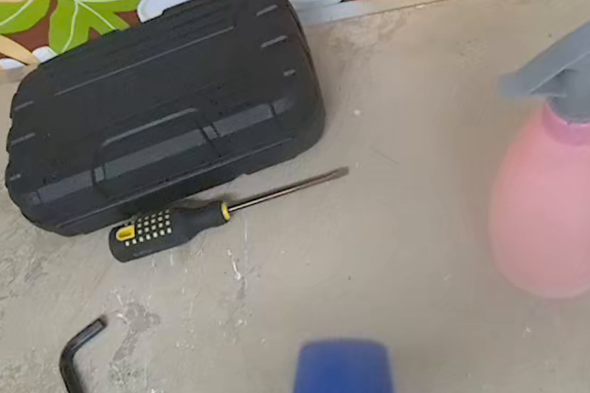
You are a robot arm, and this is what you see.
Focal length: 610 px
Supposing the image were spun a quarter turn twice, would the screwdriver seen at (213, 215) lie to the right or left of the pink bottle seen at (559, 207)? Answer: Right
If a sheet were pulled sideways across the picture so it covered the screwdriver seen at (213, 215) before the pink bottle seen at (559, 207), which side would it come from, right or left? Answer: Left
